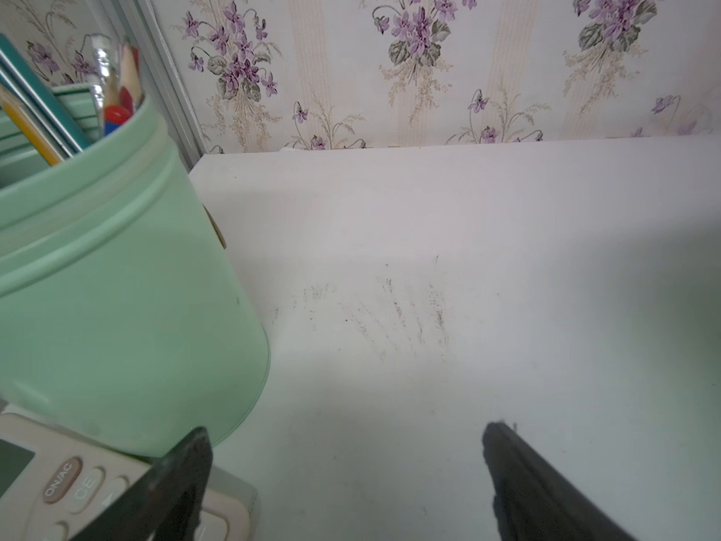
Q: How far do the arm's fingertips sit from the cup @ x=87, y=304?
A: Approximately 3.7 inches.
